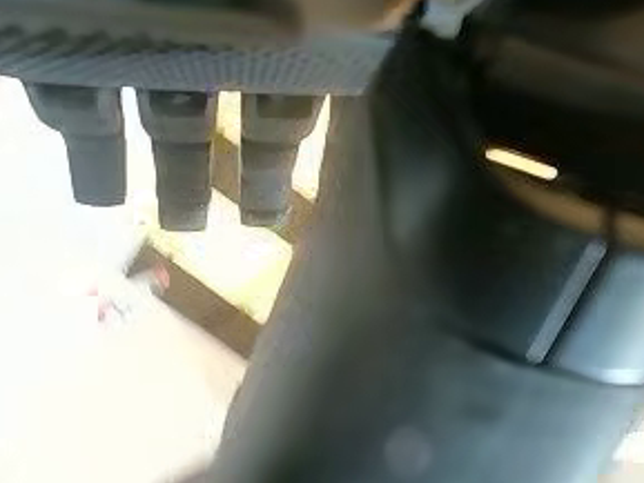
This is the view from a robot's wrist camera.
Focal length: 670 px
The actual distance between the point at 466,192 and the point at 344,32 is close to 26 mm.
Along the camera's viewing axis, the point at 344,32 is 65 mm out.
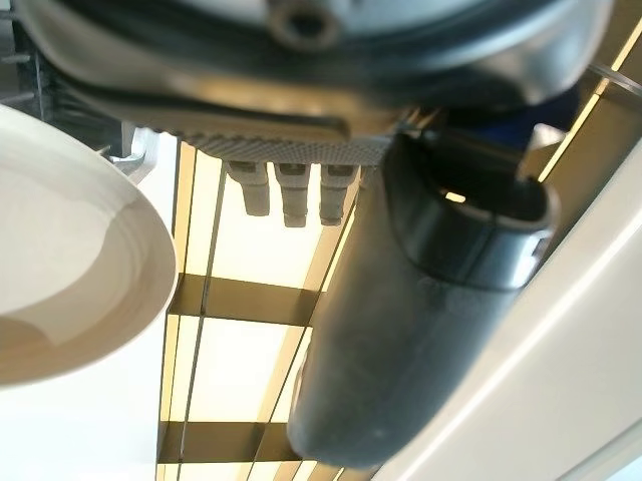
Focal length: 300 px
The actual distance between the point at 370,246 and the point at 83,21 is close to 53 mm.
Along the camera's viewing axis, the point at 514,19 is 36 mm out.
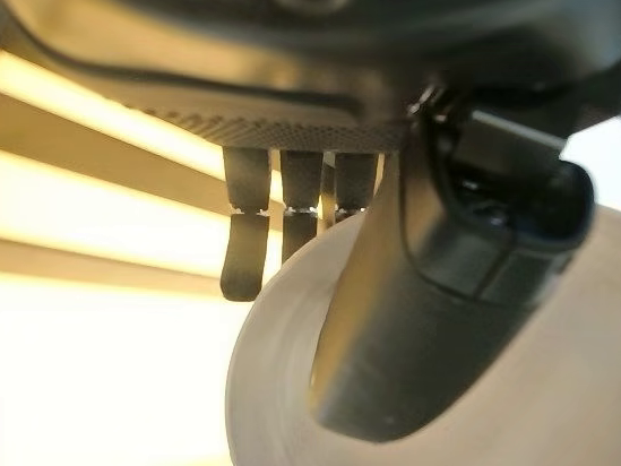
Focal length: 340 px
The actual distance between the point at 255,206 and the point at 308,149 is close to 62 mm.
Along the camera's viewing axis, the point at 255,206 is 148 mm out.
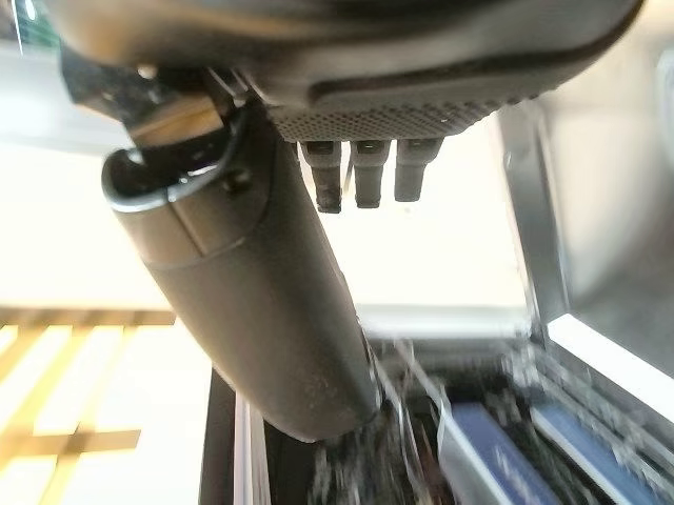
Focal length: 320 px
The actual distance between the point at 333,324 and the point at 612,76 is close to 376 mm.
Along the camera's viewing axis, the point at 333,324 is 81 mm out.
